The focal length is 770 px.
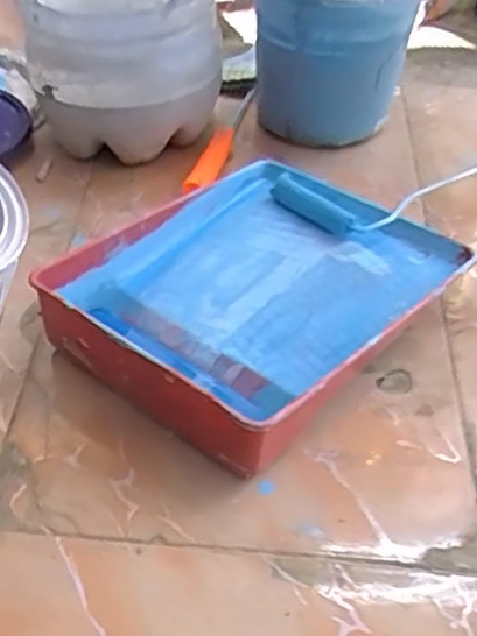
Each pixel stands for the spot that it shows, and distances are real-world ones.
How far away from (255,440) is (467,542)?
0.19 m

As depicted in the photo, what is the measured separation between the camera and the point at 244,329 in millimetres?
758

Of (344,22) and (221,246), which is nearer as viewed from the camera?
(221,246)

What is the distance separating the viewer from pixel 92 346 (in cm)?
68.6

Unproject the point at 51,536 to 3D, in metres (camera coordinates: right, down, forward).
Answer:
(-0.148, 0.174, 0.586)

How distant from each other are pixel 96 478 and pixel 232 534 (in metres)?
0.13

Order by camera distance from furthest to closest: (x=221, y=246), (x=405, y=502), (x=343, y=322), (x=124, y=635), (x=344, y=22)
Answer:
(x=344, y=22)
(x=221, y=246)
(x=343, y=322)
(x=405, y=502)
(x=124, y=635)

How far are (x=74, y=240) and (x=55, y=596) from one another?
1.608 feet

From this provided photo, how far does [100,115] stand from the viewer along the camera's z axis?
3.019ft

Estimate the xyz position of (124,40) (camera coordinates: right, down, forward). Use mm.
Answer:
(-128, -295, 898)

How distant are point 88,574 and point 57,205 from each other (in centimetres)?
53.6

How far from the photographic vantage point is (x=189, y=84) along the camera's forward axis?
3.154 feet

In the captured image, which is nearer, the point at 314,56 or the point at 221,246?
the point at 221,246

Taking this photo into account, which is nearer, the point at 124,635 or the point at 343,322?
the point at 124,635

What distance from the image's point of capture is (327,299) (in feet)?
2.57

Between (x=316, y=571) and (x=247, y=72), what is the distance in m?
0.78

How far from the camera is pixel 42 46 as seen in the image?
92.9 cm

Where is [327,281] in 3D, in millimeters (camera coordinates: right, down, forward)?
(87, -32, 803)

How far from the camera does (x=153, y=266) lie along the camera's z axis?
80.9 cm

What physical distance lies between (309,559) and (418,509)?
101 mm

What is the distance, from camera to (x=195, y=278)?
80.2 cm

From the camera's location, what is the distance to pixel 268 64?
1088 millimetres

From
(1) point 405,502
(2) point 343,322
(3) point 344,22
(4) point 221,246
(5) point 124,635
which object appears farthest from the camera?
(3) point 344,22
